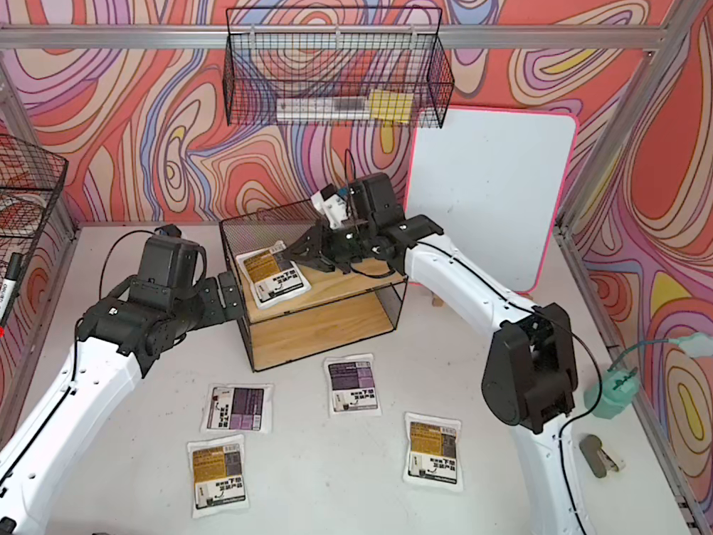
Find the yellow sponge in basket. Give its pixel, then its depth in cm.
(402, 105), 92.6 cm
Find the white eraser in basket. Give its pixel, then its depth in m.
(328, 107), 0.829 m
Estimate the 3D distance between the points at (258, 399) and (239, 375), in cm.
6.9
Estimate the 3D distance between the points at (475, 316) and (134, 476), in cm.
63.3
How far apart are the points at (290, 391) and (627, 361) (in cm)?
68.2
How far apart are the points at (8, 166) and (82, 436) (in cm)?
71.8
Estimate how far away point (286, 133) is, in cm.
109.6
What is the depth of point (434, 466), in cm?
85.9
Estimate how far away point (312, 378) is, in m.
0.98
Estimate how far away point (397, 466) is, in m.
0.87
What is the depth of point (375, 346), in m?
1.02
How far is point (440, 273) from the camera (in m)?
0.67
